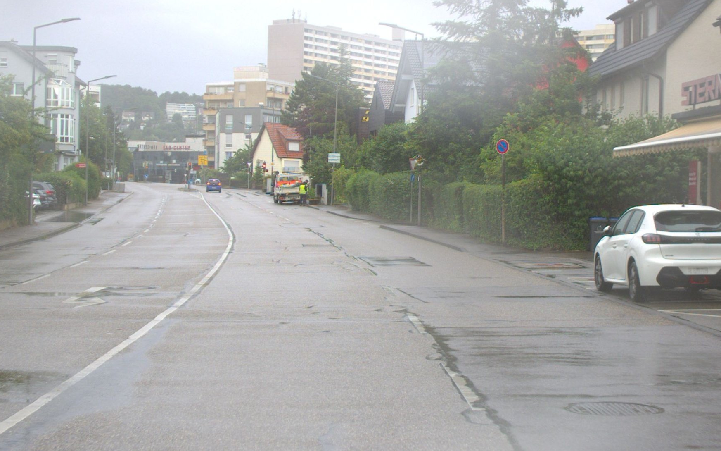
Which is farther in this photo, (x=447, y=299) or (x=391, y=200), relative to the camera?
(x=391, y=200)

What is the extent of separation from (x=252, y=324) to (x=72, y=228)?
123 feet

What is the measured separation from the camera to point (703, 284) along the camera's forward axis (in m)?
21.5

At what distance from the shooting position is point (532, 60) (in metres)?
55.7

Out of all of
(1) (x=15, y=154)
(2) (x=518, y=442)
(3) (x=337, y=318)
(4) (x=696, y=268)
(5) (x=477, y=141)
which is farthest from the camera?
(5) (x=477, y=141)

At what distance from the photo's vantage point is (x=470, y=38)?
57.5 m

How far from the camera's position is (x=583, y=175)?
38113mm

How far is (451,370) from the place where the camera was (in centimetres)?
1278

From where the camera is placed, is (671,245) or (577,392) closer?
(577,392)

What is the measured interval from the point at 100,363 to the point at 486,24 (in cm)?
4573

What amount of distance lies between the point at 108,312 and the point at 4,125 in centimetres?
2802

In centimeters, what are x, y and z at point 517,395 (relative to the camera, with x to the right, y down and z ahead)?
(123, 133, 1116)

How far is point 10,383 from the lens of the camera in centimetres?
1189

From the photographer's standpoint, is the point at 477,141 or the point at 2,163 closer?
the point at 2,163

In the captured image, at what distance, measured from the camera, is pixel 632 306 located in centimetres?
1999

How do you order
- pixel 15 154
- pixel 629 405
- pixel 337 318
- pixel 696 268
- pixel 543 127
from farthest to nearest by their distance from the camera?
pixel 15 154
pixel 543 127
pixel 696 268
pixel 337 318
pixel 629 405

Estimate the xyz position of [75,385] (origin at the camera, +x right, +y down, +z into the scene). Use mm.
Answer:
(-2378, 1322, 11798)

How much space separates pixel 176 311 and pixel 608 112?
101 feet

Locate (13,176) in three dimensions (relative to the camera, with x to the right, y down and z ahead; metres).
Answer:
(-11.96, -1.67, 48.69)

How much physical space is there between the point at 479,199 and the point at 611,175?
10.2 metres

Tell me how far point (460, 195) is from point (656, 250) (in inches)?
1313

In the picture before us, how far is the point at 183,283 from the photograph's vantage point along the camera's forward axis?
24851mm

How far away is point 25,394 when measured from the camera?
11.2 metres
